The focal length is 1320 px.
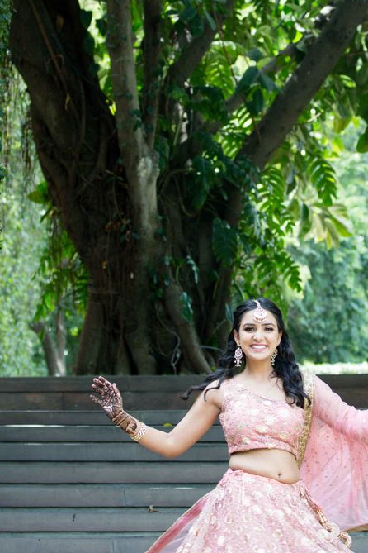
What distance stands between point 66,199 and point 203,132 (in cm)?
135

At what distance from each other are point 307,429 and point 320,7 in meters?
7.72

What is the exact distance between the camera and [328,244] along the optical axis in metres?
15.1

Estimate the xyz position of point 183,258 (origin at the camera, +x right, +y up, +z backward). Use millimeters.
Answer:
(-3, 163, -11767)

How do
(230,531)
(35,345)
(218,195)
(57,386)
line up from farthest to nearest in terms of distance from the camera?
(35,345) → (218,195) → (57,386) → (230,531)

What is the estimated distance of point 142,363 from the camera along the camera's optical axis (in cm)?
1140

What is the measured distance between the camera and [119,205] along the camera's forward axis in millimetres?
11498

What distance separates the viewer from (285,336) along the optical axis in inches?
226

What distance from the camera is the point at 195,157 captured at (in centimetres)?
1171

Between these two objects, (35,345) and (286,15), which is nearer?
(286,15)

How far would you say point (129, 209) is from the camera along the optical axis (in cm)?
1143

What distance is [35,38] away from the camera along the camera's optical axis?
11.1 meters

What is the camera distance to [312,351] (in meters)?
26.8

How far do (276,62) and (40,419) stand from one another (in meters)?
4.47

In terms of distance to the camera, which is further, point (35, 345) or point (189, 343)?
point (35, 345)

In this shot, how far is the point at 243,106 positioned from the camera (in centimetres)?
1280

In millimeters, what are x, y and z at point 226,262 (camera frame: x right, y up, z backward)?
(381, 126, -11850)

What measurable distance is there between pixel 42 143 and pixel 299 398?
21.3ft

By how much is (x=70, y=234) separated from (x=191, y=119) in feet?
4.99

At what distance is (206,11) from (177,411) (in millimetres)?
3221

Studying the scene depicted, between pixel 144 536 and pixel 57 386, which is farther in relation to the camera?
pixel 57 386

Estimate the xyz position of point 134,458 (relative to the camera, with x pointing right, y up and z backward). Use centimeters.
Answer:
(-32, -120, -892)

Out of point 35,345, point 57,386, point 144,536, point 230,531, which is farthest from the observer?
point 35,345
